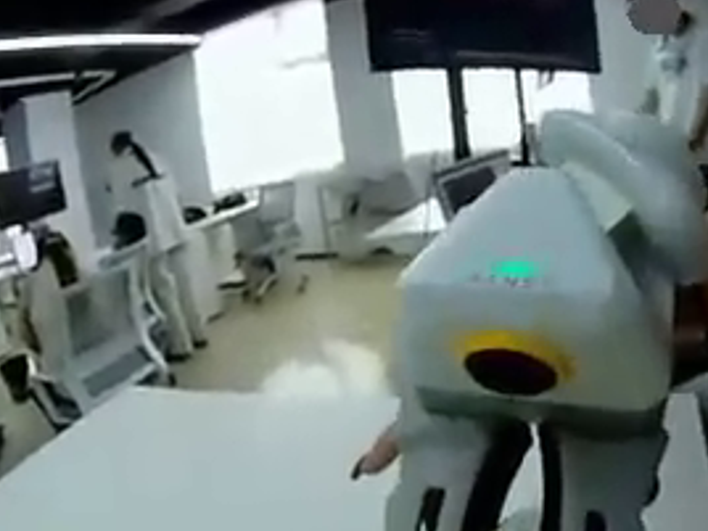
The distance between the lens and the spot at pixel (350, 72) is 16.7 feet.
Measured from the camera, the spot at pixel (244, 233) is 15.9 feet away.
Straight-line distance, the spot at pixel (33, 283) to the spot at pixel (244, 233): 9.0 feet.
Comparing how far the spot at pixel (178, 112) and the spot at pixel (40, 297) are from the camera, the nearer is the spot at pixel (40, 297).
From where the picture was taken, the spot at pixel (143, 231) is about 10.3 feet away.
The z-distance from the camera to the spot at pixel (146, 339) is 8.2 feet.
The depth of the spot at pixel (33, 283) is 7.1 feet.
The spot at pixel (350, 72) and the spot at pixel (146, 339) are 11.4 feet apart.
